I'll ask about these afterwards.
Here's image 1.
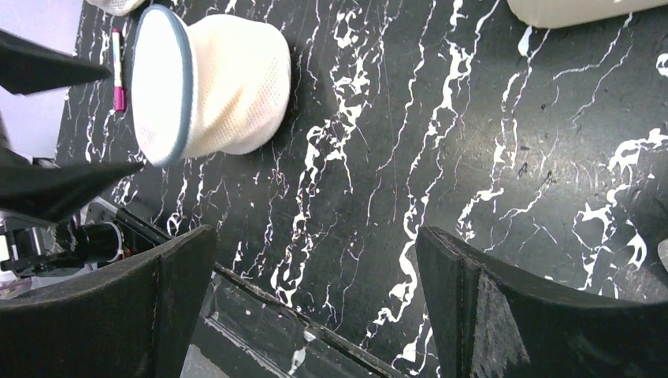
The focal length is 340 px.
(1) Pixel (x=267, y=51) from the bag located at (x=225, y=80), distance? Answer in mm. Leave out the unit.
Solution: 62
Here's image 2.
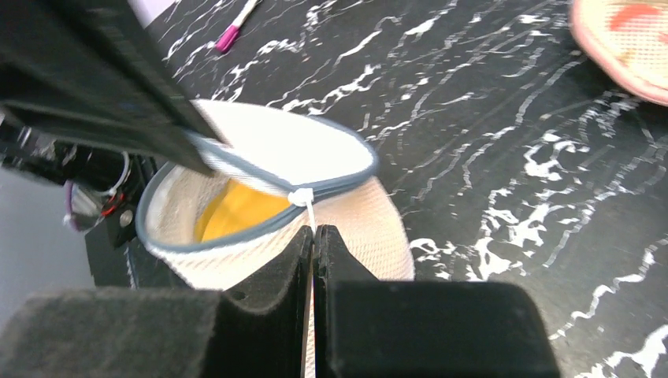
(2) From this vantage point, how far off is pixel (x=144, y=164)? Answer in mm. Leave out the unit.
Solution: 439
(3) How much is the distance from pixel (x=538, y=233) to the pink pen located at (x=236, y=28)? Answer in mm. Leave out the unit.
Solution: 439
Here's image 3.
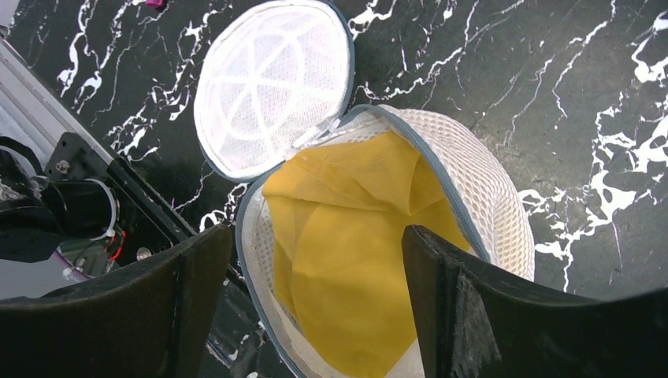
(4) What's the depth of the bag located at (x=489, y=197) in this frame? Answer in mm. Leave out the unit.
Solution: 147
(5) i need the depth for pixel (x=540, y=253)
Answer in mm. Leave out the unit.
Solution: 239
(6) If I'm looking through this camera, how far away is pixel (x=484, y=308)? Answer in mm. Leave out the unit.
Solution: 73
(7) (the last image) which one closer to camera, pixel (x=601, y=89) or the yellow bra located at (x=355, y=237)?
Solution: yellow bra located at (x=355, y=237)
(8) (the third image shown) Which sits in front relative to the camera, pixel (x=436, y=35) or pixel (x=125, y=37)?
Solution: pixel (x=436, y=35)
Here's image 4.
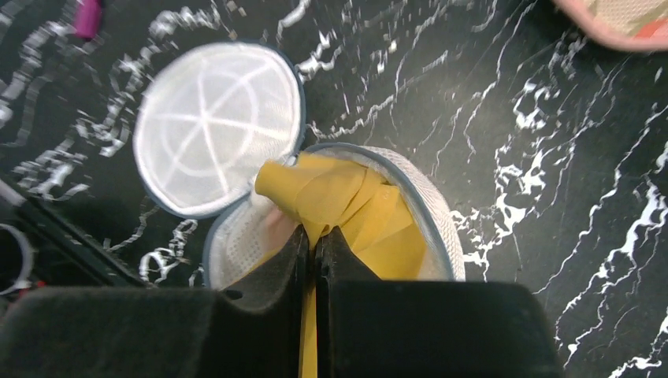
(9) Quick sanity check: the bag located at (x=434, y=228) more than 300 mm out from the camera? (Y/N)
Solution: N
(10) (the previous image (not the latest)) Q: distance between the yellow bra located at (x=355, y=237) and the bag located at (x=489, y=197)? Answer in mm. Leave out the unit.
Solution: 69
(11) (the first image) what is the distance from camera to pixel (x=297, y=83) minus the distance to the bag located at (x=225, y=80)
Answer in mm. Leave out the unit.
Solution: 80
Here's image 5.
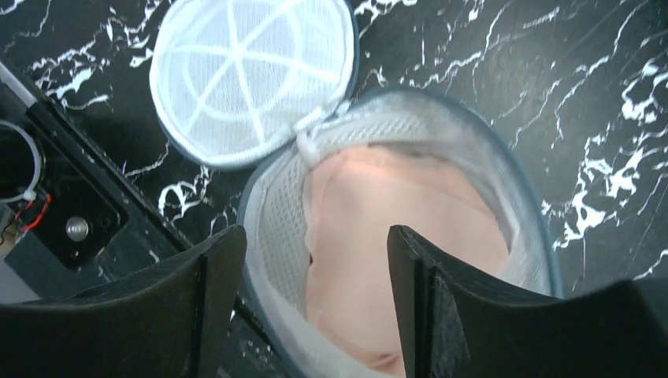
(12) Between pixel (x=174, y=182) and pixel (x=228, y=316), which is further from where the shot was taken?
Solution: pixel (x=174, y=182)
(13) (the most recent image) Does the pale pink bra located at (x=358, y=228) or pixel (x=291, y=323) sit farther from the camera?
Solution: pale pink bra located at (x=358, y=228)
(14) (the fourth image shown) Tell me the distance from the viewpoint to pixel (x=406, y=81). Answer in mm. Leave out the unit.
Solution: 303
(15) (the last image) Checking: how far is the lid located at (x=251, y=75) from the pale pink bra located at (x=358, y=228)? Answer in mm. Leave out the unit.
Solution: 136
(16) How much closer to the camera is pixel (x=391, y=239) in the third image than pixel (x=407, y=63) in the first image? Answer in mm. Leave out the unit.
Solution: 172
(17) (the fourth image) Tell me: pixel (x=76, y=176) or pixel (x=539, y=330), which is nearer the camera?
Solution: pixel (x=539, y=330)
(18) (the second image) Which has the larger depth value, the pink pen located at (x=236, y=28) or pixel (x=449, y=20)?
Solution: pink pen located at (x=236, y=28)
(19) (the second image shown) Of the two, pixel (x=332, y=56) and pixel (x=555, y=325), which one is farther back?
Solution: pixel (x=332, y=56)
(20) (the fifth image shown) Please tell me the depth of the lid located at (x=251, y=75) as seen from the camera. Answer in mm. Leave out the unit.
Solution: 250
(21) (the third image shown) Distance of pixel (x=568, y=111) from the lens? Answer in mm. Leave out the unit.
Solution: 231
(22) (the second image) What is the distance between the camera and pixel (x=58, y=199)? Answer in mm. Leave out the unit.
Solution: 497
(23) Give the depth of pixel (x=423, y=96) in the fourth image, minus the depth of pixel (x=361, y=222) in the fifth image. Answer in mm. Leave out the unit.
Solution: 60
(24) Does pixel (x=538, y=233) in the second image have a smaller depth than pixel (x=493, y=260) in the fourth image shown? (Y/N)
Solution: Y
